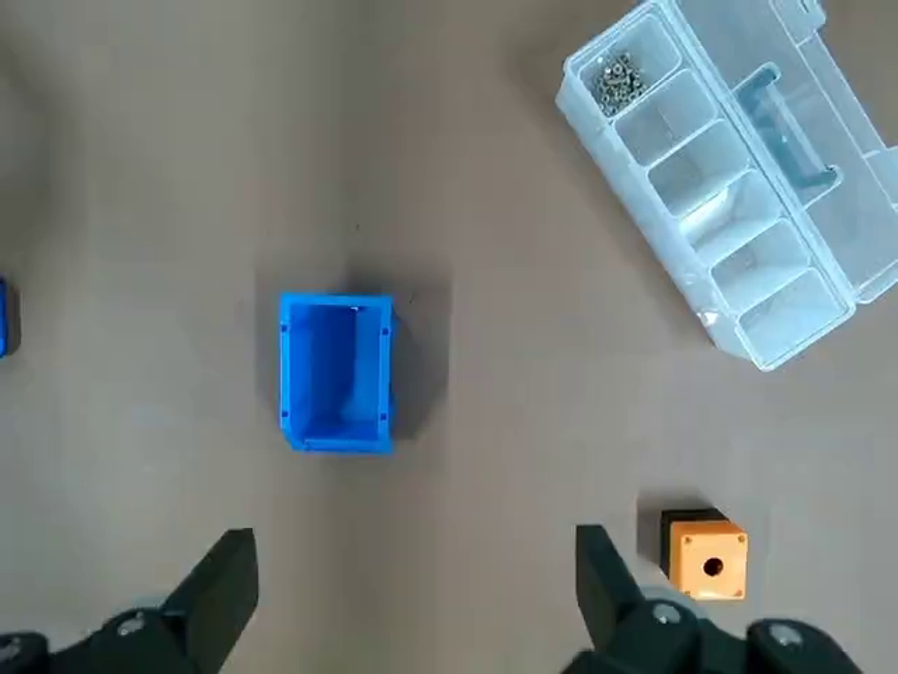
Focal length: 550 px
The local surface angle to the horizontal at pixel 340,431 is 73°.
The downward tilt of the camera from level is 83°.
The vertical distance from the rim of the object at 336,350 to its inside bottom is 8.0 centimeters.
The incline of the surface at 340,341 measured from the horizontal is 9°.
